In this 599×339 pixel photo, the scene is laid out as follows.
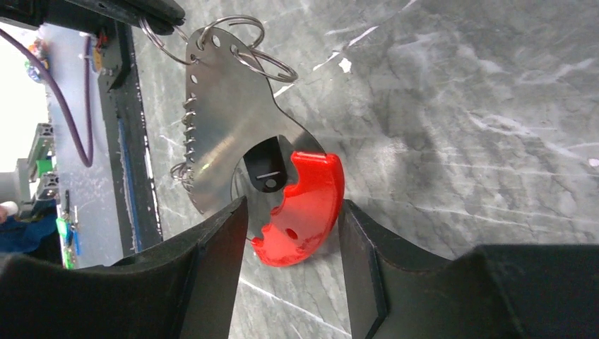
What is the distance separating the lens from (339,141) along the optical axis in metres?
0.16

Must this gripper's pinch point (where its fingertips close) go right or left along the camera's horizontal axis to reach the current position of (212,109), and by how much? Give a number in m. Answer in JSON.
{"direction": "left", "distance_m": 0.034}

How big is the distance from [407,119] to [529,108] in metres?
0.04

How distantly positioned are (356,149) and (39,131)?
83.2cm

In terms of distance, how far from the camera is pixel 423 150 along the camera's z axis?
13.1 cm

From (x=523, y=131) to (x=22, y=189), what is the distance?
3.731ft

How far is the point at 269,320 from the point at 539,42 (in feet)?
0.67

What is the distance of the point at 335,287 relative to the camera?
0.17 m

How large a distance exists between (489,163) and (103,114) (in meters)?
0.47

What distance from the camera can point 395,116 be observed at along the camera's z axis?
13.9 centimetres

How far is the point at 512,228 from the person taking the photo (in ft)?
0.36

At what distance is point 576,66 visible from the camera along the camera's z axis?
0.10 metres

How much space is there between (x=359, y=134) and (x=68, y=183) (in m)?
0.67

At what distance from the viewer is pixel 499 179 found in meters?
0.11

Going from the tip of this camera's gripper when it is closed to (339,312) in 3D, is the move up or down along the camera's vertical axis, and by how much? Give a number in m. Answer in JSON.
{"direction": "down", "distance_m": 0.059}

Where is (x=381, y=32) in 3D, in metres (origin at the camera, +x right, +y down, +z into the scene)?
(0.036, -0.063, 0.142)

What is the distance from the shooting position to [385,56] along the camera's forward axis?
141mm

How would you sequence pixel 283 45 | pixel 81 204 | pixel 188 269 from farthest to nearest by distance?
pixel 81 204 > pixel 283 45 > pixel 188 269

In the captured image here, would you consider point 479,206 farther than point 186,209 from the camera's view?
No

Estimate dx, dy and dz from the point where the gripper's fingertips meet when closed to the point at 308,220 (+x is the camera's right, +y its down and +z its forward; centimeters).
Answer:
(0.7, 0.5, -1.4)

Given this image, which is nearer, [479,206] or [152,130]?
[479,206]

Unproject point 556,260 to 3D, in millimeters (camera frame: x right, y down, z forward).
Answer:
(27, 10, 33)

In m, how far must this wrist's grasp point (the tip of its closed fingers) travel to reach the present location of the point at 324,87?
0.07

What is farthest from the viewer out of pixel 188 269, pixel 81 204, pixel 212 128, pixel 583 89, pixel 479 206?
pixel 81 204

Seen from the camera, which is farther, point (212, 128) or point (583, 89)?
point (212, 128)

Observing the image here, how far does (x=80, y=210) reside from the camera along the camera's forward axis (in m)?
0.54

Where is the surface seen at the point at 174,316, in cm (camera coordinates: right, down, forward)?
(-2.8, 3.2, 6.5)
